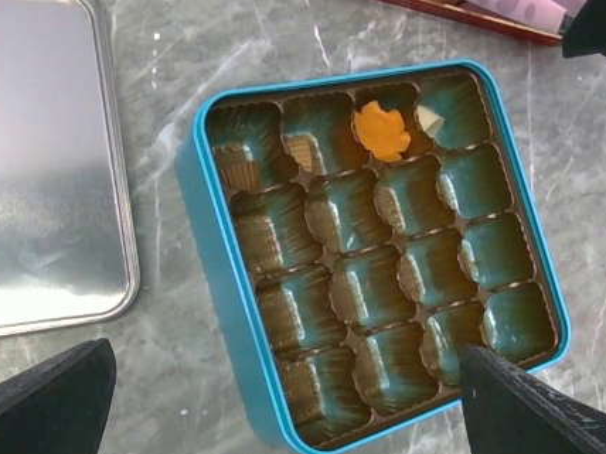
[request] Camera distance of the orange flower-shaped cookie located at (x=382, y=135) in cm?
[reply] 35.0
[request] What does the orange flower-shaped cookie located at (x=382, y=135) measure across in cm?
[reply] 2.8
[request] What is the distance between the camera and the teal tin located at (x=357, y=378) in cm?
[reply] 33.8
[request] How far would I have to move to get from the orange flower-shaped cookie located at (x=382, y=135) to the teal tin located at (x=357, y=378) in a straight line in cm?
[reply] 13.9
